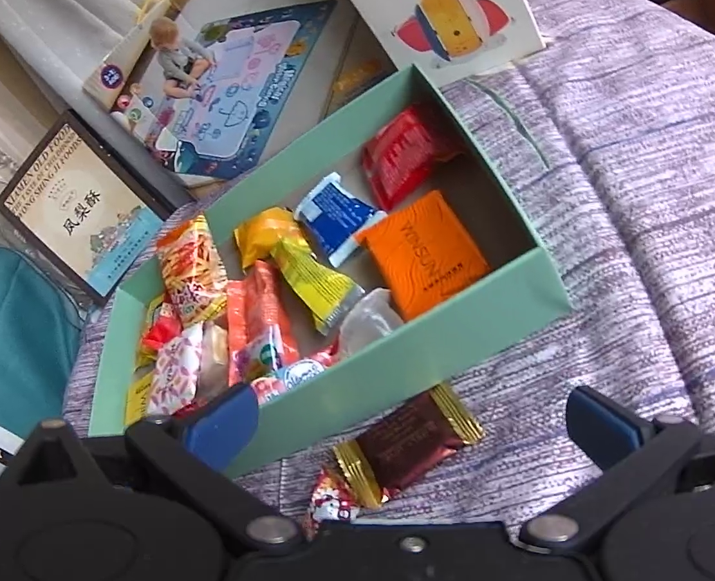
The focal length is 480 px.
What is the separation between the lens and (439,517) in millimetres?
217

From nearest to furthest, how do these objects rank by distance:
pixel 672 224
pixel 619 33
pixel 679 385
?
pixel 679 385 < pixel 672 224 < pixel 619 33

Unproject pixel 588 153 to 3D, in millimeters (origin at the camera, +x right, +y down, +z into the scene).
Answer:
(145, -87, 270)

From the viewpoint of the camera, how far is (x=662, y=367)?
0.606 ft

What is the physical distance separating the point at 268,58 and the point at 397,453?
419 millimetres

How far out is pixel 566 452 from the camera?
0.194m

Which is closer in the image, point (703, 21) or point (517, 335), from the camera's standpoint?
point (517, 335)

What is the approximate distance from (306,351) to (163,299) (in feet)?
0.621

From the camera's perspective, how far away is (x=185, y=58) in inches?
18.07

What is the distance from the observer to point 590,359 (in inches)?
8.39

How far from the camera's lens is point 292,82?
487mm

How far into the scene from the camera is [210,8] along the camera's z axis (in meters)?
0.420

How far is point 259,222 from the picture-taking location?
0.402 metres

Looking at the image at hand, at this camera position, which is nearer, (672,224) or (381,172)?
(672,224)

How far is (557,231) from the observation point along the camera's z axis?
261mm

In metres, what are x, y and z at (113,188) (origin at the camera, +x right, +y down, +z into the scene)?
(-0.331, -0.132, 0.573)

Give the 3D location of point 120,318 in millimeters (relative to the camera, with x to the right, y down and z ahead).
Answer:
(-248, 31, 456)

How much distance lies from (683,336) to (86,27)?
2.113 feet

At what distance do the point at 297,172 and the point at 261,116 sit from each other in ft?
0.493

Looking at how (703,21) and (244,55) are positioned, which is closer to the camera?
(244,55)

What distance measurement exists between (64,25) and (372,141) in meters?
0.424

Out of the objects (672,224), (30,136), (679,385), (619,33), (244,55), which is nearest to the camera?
(679,385)

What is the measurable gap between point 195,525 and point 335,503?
0.664 feet
